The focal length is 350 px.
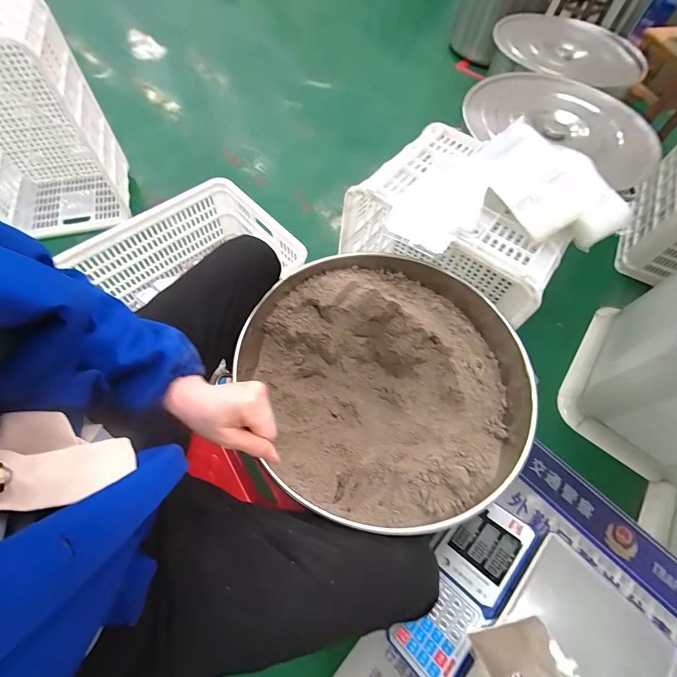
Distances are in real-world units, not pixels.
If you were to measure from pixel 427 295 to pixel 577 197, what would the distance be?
0.309 m

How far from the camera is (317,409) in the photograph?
0.743m

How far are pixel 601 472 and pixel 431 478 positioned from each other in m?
0.969

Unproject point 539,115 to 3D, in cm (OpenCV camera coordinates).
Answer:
(61.2, -67.9, 105.4)

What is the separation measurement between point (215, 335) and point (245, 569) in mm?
351

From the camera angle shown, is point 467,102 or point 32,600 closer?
point 32,600

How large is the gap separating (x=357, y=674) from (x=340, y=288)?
0.642 m

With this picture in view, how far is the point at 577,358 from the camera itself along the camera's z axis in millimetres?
1348

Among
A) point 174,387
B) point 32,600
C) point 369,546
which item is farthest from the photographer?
point 369,546

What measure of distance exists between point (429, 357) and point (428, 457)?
7.32 inches

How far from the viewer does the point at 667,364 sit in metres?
0.918

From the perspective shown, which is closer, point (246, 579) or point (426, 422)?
point (246, 579)

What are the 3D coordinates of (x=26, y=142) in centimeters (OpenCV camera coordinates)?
(-126.0, -78.9, 136.1)

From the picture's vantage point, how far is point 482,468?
59.8 cm

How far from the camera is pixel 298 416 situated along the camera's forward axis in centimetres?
74.6

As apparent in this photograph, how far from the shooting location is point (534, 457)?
0.749 meters

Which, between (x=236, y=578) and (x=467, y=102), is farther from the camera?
(x=467, y=102)

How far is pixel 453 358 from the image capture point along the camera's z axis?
0.643m

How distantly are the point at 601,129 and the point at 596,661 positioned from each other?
125.0cm

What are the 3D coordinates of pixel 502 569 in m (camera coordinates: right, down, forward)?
(0.267, 0.377, 0.574)

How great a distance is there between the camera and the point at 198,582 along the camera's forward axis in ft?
1.270

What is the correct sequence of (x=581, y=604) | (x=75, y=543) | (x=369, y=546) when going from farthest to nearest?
(x=581, y=604), (x=369, y=546), (x=75, y=543)

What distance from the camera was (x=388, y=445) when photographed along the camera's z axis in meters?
0.654
